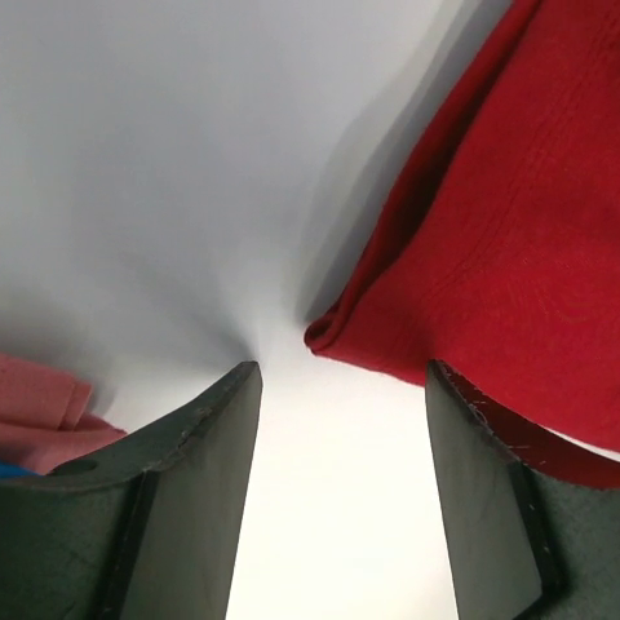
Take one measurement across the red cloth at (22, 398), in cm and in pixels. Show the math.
Actual size ≈ 2.4 cm
Opposite edges: (5, 461), (33, 363)
Size in the image = √((33 − 5)² + (461 − 363)²) = 102 px
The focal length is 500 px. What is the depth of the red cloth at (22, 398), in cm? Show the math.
Distance = focal length × actual size / size in the image = 500 × 2.4 / 102 = 11.8 cm
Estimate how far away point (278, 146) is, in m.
0.12
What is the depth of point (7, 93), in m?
0.10
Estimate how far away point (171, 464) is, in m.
0.08
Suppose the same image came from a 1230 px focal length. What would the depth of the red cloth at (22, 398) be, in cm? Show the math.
Distance = focal length × actual size / size in the image = 1230 × 2.4 / 102 = 28.9 cm
